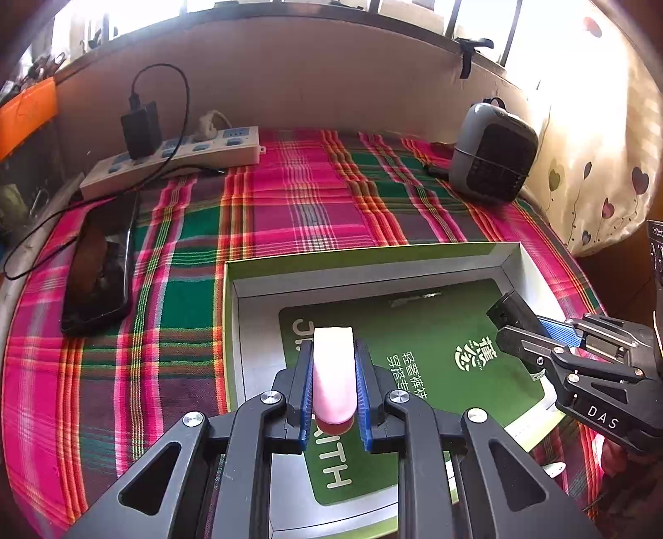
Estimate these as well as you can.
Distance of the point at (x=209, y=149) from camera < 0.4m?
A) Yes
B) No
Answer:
A
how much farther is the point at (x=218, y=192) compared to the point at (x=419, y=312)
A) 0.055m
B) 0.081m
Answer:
A
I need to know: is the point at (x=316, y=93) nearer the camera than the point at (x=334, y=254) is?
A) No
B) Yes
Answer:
A
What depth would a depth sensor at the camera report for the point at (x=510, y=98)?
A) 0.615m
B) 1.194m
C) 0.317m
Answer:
C
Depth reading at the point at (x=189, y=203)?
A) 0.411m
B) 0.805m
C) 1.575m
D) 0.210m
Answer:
D
